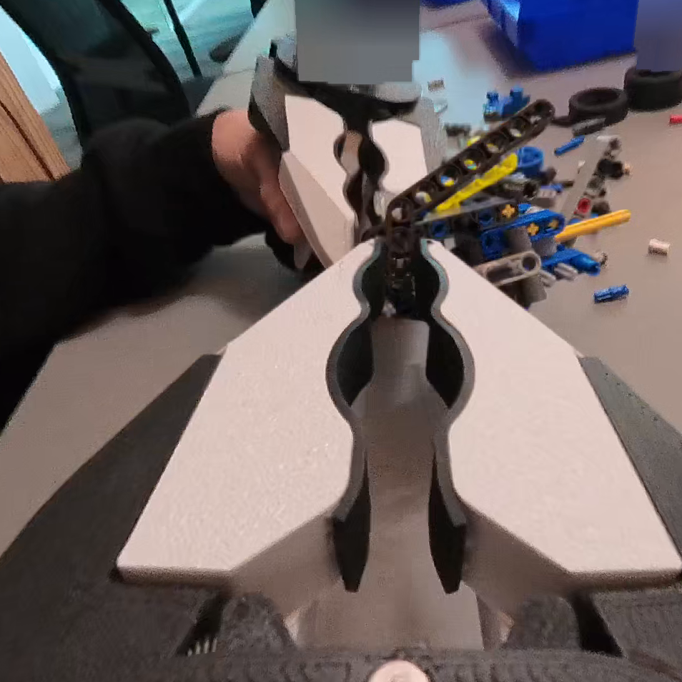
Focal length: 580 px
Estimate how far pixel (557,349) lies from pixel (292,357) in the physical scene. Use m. ~0.044 m.
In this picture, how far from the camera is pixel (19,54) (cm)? ~321.4 cm.
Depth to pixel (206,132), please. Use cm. ~31.6 cm.
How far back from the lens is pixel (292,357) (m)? ~0.096 m.
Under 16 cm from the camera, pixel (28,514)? No.
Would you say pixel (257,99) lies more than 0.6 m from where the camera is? No.
